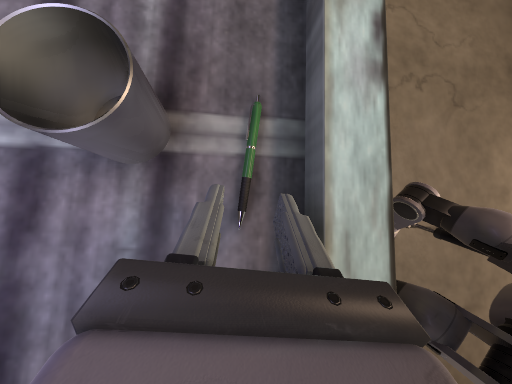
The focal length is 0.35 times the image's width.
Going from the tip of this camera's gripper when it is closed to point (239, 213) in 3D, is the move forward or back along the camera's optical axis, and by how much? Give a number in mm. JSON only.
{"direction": "forward", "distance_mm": 33}

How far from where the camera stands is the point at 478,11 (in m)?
1.365

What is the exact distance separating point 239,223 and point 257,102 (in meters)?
0.125

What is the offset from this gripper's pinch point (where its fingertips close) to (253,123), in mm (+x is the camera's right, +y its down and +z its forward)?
(2, -80, 42)

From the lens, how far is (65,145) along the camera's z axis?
0.179m

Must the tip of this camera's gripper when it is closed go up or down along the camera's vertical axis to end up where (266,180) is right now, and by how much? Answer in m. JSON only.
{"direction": "up", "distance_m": 0.022}

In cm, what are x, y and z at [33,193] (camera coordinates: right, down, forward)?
(-20.0, 0.1, 17.2)

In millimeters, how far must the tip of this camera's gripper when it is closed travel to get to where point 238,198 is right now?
44

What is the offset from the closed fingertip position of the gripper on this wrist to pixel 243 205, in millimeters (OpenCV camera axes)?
(-7, 3, 33)

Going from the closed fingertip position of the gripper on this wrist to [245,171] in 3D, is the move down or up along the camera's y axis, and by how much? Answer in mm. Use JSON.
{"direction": "up", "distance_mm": 30}

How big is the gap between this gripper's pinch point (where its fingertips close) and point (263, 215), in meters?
0.048

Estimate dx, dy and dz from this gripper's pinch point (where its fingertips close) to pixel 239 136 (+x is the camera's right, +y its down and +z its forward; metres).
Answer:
(-0.013, -0.069, 0.049)

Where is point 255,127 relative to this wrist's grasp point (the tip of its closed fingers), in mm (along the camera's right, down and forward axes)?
(4, -76, 42)

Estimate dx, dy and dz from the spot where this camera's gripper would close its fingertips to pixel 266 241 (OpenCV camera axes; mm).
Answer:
(16, 40, 42)

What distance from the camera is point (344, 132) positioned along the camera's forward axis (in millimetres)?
168

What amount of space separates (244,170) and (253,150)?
0.022m

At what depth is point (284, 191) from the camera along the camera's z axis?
20.2 centimetres

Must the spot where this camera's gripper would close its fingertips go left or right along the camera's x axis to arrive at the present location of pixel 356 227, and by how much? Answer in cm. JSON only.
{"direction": "right", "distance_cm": 8.9}

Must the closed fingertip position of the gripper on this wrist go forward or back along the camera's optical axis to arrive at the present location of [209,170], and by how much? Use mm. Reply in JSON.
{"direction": "forward", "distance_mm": 41}
